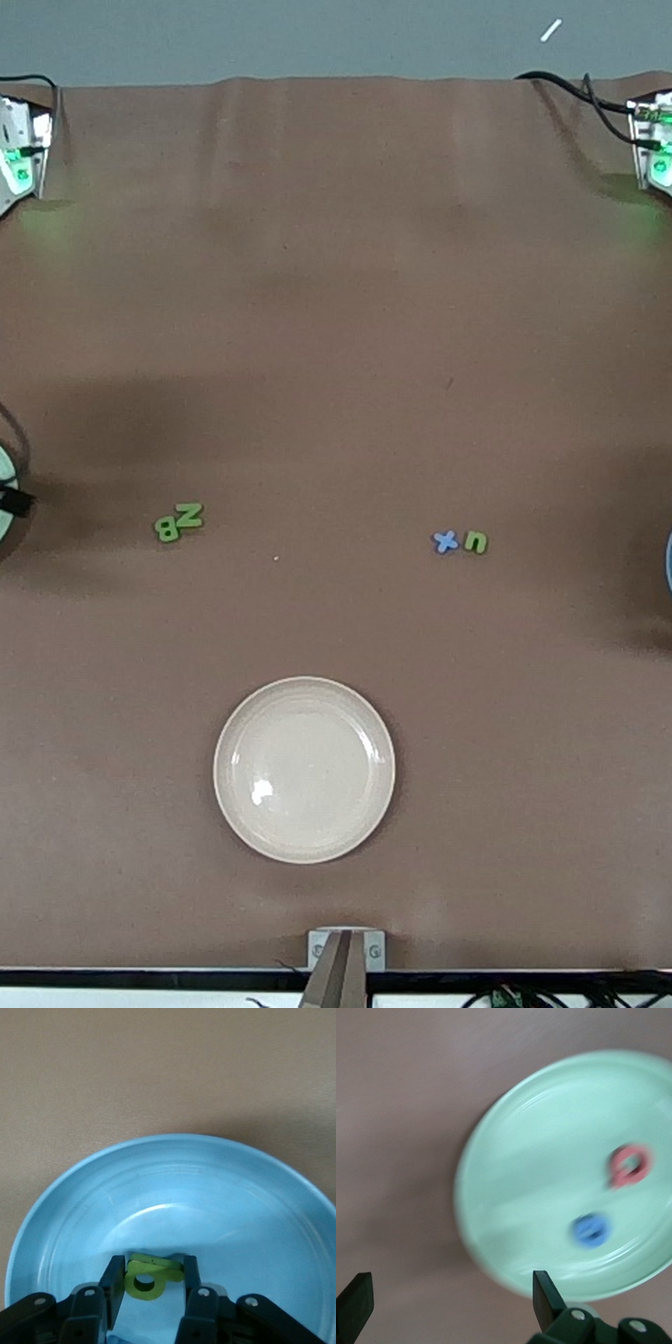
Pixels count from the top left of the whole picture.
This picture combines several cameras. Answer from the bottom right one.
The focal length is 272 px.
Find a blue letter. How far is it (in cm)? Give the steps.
Pixel: (590, 1229)
Endpoints: (572, 1237), (609, 1224)
Size in the image = √((609 - 572)² + (1237 - 1224)²) = 39 px
Real size ≈ 3.4 cm
Distance from the camera = focal length × real size / size in the image = 272 × 3.4 / 39 = 23.7 cm
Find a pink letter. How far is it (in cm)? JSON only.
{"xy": [629, 1164], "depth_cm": 21.9}
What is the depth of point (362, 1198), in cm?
23.3
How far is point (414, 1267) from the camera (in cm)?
25.4
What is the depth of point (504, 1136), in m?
0.213
